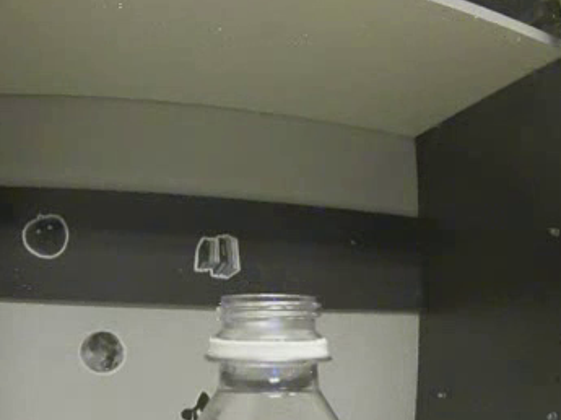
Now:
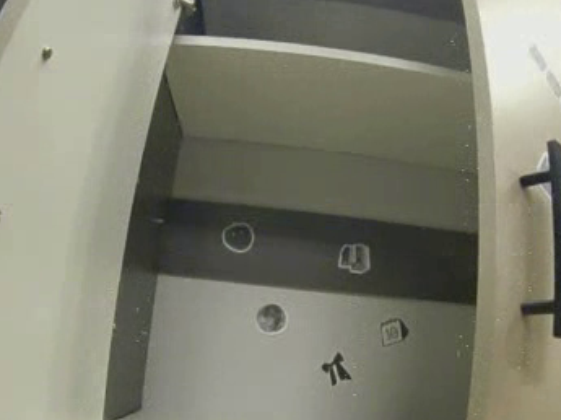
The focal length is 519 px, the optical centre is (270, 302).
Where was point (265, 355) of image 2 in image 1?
[99, 407]
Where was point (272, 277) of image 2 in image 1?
[100, 292]
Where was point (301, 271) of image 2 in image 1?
[142, 279]
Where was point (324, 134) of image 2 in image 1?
[170, 76]
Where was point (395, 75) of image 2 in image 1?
out of view
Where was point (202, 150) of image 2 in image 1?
out of view
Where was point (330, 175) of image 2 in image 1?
[180, 136]
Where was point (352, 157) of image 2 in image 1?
[211, 109]
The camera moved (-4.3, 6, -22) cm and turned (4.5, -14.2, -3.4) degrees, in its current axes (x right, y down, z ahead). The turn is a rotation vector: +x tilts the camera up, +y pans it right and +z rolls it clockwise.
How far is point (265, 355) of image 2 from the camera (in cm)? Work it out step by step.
In image 1: (99, 407)
Lens distortion: too large to triangulate
Estimated depth ≈ 69.0 cm
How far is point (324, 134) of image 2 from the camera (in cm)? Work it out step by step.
In image 1: (170, 76)
Lens distortion: too large to triangulate
Estimated depth ≈ 66.9 cm
